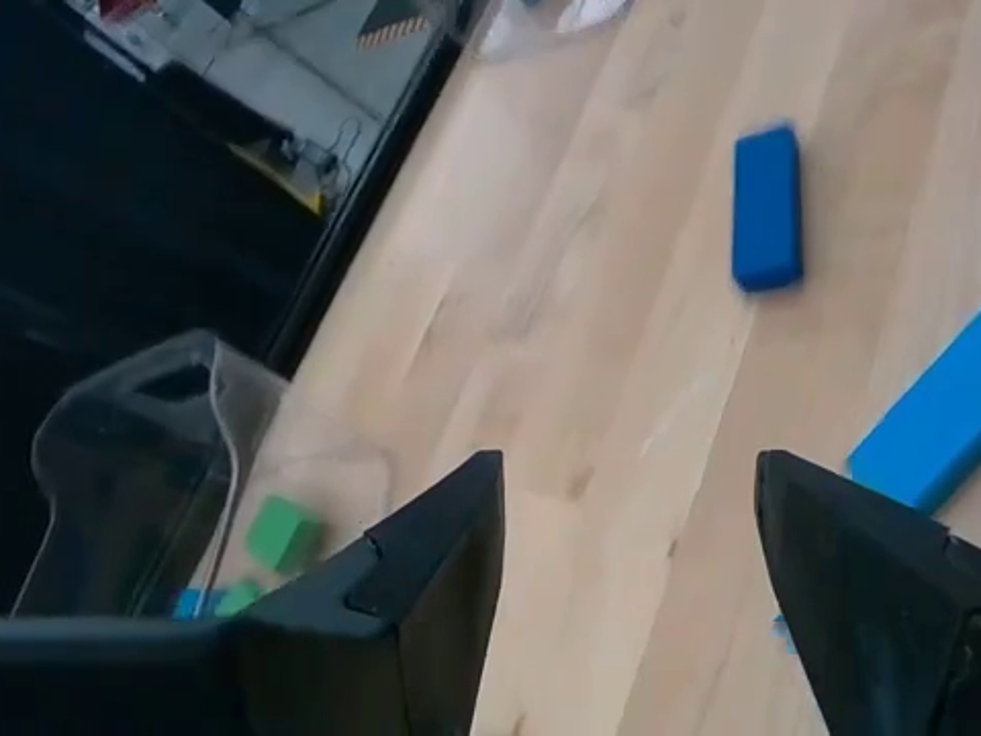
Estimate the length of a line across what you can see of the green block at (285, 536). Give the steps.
Real size ≈ 3.2 cm
Endpoints: (269, 568), (300, 508)
Size in the image = √((300 - 269)² + (568 - 508)²) = 68 px
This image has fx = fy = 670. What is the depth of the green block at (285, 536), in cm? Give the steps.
Depth = focal length × real size / size in the image = 670 × 3.2 / 68 = 31.5 cm
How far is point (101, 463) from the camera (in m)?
0.367
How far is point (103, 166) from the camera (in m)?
1.208
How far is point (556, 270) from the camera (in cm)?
33.6
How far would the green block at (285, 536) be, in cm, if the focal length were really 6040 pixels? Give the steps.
Depth = focal length × real size / size in the image = 6040 × 3.2 / 68 = 284.2 cm
